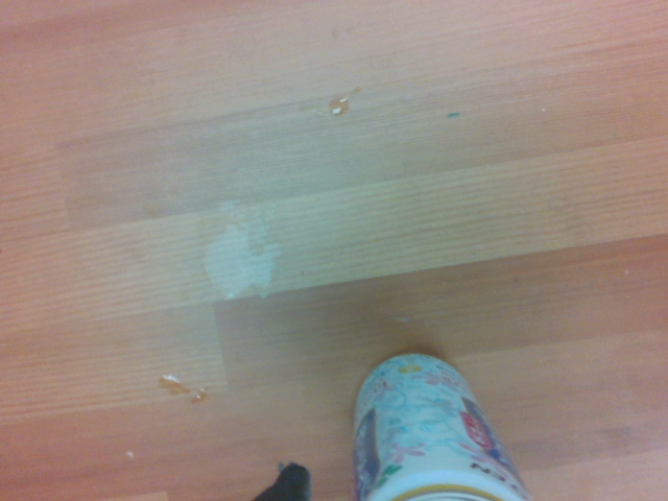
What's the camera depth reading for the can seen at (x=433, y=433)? 20.4 centimeters.
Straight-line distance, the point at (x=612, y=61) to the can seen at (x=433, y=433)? 19.6 centimeters.
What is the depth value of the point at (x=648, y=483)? 30.0 centimeters.
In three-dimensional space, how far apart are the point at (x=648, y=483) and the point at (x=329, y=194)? 20.3 centimeters.
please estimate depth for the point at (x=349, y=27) 29.7 centimeters.
